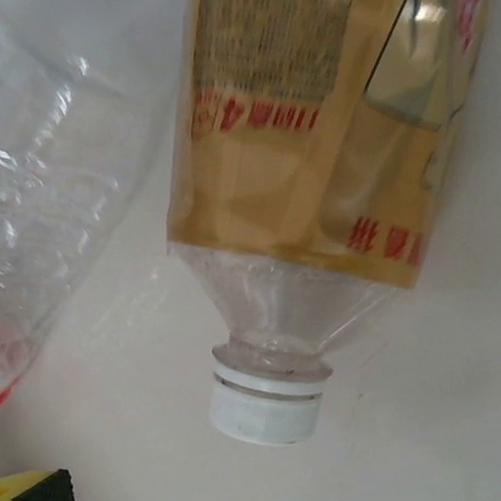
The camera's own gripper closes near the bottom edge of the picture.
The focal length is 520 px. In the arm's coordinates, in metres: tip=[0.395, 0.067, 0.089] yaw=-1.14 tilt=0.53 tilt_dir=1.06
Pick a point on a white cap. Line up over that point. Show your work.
White cap: at (259, 411)
Spot straight below the gripper: (372, 410)
Error right in the picture ~ -0.019 m
Error up in the picture ~ 0.008 m
Picture right, in the arm's axes = (cos(yaw), sin(yaw)) = (cos(-1.14), sin(-1.14)) = (0.418, -0.909)
Picture up, in the arm's axes = (-sin(yaw), cos(yaw)) = (0.909, 0.418)
Move = error right * picture right + error up * picture up = -0.019 * (0.418, -0.909) + 0.008 * (0.909, 0.418) = (-0.001, 0.021) m
Goal = tip + move = (0.395, 0.067) + (-0.001, 0.021) = (0.394, 0.088) m
Distance to move = sqrt((-0.001)**2 + 0.021**2) = 0.021 m
Already lined up (within 0.02 m)? 0.021 >= 0.02, so no
